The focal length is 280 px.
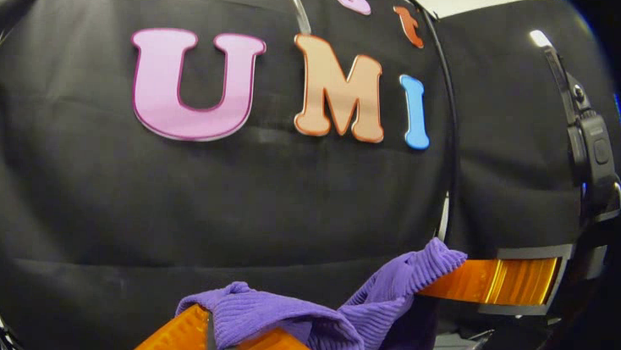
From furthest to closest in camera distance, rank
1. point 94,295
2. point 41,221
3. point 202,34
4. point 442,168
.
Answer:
point 442,168
point 202,34
point 94,295
point 41,221

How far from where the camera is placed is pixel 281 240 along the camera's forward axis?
56.7 centimetres

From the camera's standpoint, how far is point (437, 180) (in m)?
0.881

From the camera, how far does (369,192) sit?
689 millimetres

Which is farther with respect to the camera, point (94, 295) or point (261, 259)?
point (261, 259)

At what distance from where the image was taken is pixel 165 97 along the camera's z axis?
16.89 inches

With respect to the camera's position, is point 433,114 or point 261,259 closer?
point 261,259

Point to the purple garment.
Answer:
(323, 327)

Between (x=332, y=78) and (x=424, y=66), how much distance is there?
566mm

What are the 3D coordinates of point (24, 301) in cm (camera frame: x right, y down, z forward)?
(-50.1, 29.1, 23.0)

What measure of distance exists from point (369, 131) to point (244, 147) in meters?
0.348

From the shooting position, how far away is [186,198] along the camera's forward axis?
0.450m

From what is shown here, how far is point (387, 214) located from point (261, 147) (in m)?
0.406

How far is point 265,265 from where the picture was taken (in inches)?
21.73

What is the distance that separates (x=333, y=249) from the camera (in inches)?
24.74

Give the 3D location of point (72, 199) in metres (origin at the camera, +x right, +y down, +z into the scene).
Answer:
(-0.388, 0.050, 0.317)

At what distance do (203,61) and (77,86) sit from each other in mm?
260

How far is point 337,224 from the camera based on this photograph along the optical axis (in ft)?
2.093
